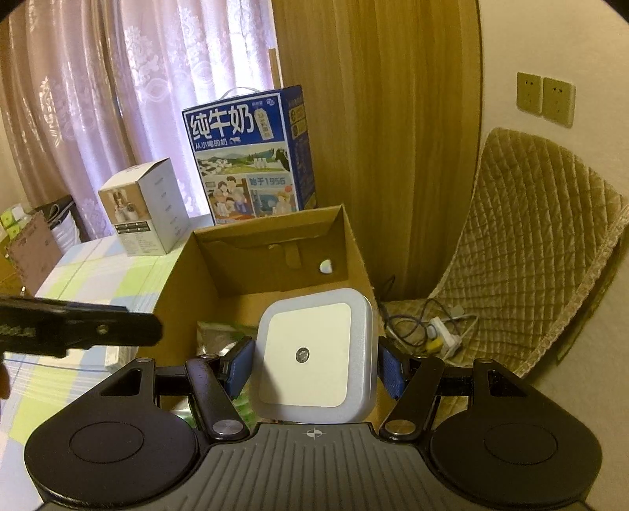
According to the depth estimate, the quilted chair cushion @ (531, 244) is 18 in from the camera.
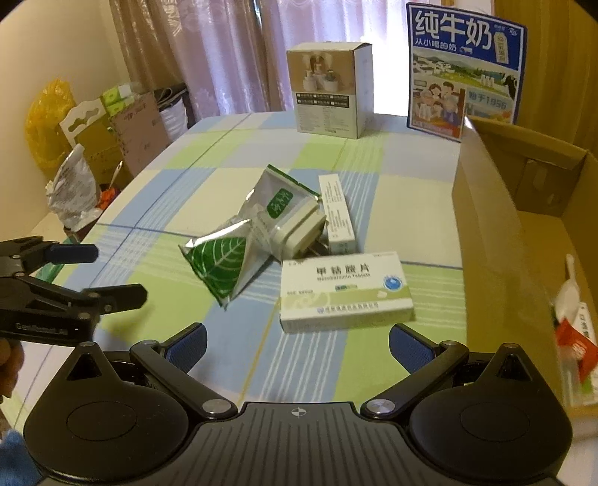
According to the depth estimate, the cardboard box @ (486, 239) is 8 in from the camera.
